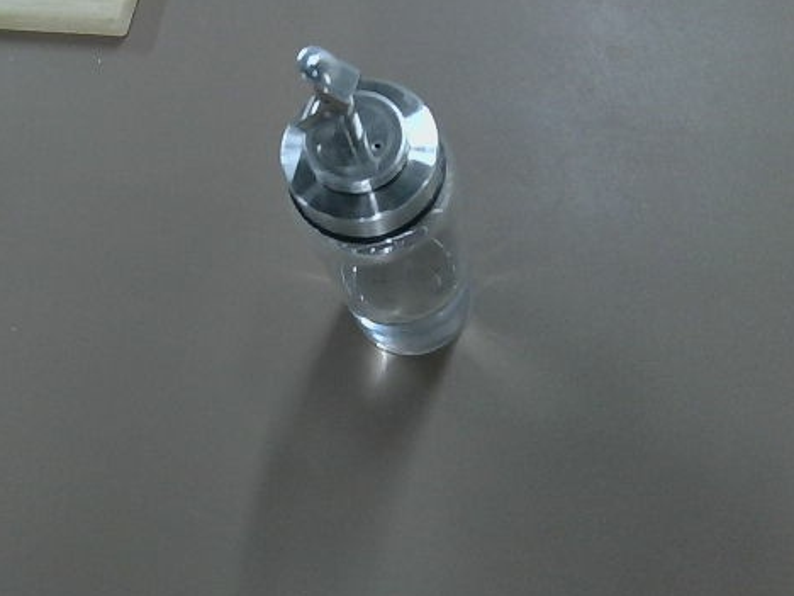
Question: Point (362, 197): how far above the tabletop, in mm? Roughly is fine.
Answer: 164 mm

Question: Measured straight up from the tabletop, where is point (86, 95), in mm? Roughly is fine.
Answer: 0 mm

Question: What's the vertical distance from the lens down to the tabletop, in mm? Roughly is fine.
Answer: 386 mm

